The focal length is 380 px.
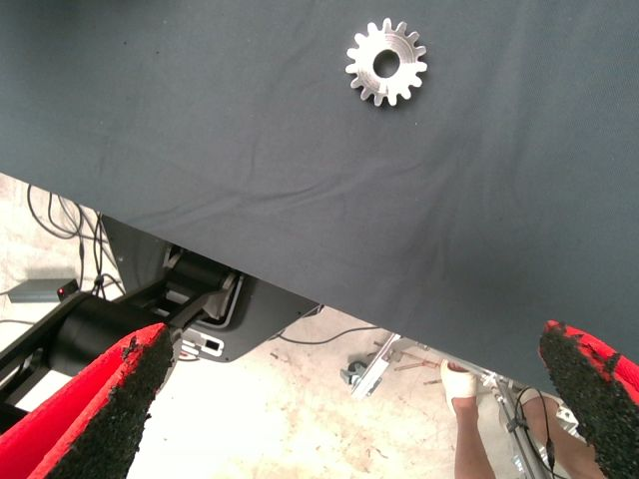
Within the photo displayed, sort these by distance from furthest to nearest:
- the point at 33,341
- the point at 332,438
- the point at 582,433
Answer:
the point at 332,438, the point at 33,341, the point at 582,433

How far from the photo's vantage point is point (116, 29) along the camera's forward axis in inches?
11.03

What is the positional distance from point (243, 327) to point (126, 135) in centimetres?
84.7

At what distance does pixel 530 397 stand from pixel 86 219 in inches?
64.44

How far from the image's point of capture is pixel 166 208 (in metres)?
0.323

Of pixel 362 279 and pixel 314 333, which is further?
pixel 314 333

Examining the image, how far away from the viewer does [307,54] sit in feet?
0.887

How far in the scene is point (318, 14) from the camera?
0.854 ft

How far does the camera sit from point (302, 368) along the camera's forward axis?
154.2cm

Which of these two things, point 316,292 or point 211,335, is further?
point 211,335

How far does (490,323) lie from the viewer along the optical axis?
1.073 ft

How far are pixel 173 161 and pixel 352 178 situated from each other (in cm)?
14.6

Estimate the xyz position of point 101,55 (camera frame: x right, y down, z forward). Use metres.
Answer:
(-0.170, -0.135, 0.287)

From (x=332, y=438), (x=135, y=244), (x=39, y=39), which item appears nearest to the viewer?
(x=39, y=39)

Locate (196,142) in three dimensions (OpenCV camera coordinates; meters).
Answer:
(-0.102, -0.073, 0.302)

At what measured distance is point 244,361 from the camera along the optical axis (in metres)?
1.569

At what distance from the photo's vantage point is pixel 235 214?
0.319 meters

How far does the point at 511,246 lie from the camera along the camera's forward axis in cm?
30.3

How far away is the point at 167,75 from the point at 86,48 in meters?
0.065

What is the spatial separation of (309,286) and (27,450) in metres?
0.273

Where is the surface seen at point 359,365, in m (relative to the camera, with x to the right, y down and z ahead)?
(0.130, 0.499, 1.450)

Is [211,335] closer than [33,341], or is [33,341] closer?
[33,341]

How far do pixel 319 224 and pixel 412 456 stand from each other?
5.449 ft
